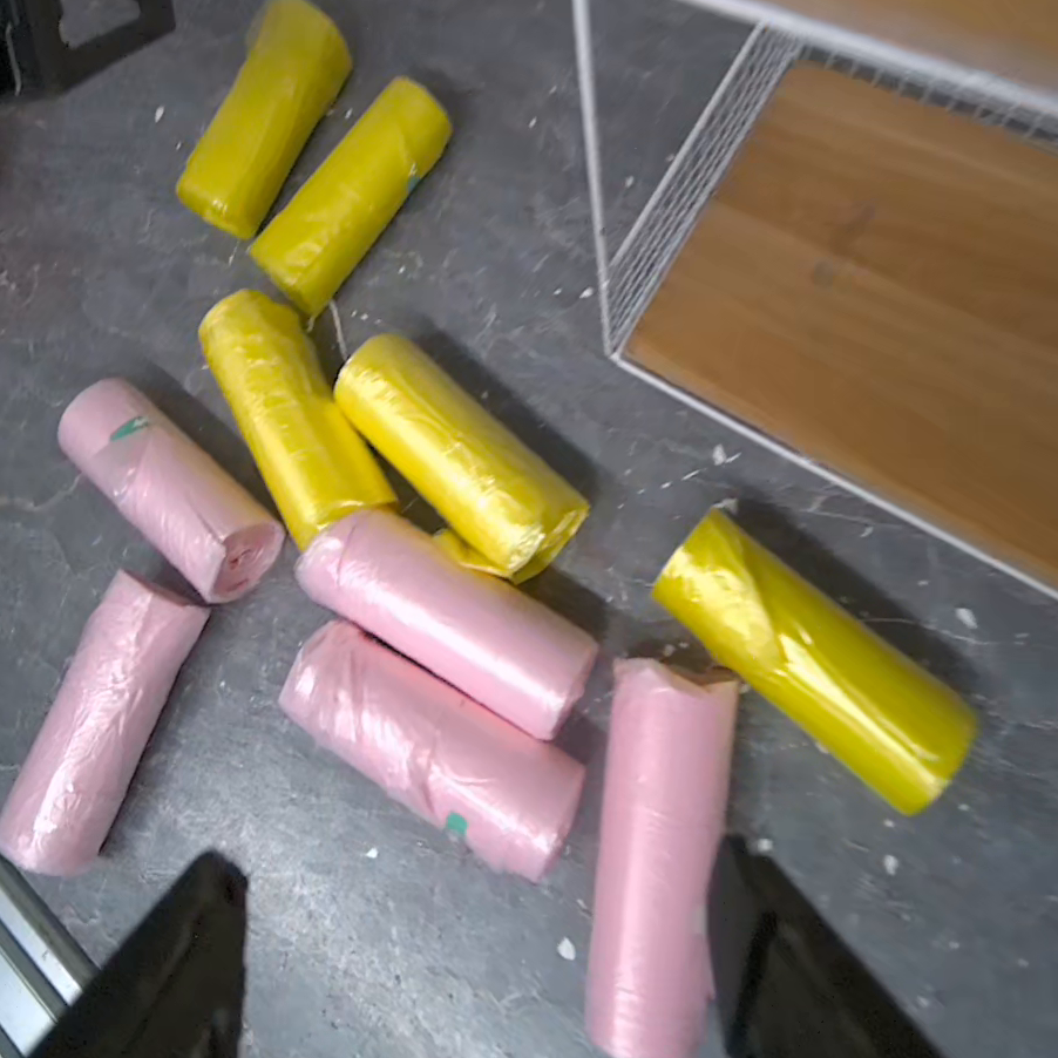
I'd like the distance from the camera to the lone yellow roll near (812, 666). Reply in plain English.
Somewhere near 32.0 centimeters.

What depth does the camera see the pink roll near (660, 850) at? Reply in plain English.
Close to 31.6 centimeters.

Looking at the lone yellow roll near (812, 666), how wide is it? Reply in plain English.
Around 4.6 centimeters, I'd say.

